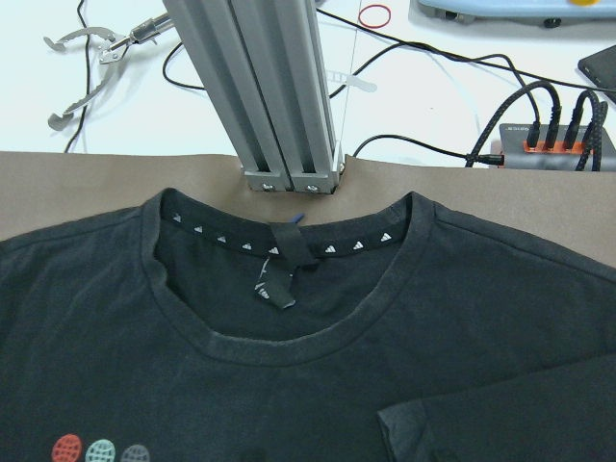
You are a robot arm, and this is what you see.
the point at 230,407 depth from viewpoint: 265 mm.
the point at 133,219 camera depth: 329 mm.
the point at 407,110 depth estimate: 483 mm.
